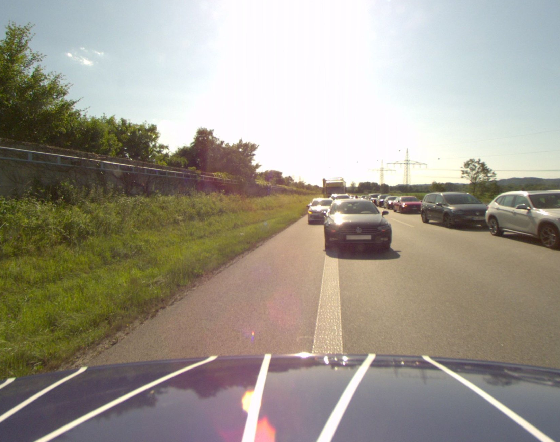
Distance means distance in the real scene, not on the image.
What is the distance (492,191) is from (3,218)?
70.2 metres

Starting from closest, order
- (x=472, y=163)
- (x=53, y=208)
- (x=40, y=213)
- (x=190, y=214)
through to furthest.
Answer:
(x=40, y=213) < (x=53, y=208) < (x=190, y=214) < (x=472, y=163)

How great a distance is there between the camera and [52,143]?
9255 mm

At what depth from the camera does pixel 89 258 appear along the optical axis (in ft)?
23.6

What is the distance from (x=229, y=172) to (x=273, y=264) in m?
20.4

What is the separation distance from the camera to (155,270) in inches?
304

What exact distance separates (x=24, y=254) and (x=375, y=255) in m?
8.16

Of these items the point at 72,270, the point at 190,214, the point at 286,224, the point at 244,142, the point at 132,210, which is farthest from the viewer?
the point at 244,142

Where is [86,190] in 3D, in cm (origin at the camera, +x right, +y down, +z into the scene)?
(-618, -96, 950)

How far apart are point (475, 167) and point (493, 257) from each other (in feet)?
209

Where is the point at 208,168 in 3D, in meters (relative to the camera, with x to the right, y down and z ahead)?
(-5.64, -4.13, 23.39)

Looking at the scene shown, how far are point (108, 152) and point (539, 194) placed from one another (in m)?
15.2

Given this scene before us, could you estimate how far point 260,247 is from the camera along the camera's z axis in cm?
1031

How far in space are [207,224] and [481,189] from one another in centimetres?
6134

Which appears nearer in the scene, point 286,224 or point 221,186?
point 286,224

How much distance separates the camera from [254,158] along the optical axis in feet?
104

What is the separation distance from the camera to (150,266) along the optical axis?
25.9 feet

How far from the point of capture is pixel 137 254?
8.25 m

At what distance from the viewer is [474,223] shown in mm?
13220

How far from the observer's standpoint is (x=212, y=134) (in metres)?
23.1

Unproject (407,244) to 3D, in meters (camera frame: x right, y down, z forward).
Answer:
(4.11, 0.75, 10.23)

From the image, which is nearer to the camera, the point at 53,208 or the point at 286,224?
the point at 53,208

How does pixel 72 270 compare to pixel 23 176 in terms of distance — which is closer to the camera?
pixel 72 270
